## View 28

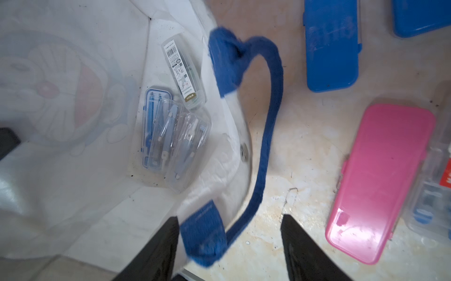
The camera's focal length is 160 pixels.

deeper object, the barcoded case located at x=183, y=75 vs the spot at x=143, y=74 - the spot at x=143, y=74
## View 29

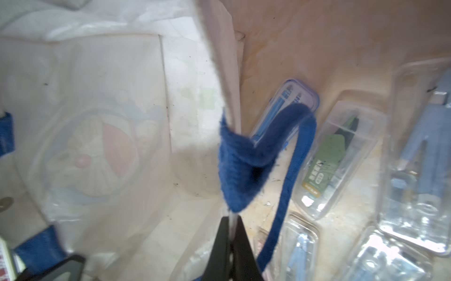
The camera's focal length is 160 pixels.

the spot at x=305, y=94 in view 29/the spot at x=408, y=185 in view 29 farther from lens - the spot at x=305, y=94 in view 29
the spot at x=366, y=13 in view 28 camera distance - 174 millimeters
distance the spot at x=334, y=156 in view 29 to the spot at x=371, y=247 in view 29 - 92 millimeters
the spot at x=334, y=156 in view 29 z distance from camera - 177 millimeters
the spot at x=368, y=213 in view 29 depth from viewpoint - 161 millimeters
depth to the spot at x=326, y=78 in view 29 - 175 millimeters
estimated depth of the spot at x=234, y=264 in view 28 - 279 millimeters
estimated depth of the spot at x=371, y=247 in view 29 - 163 millimeters
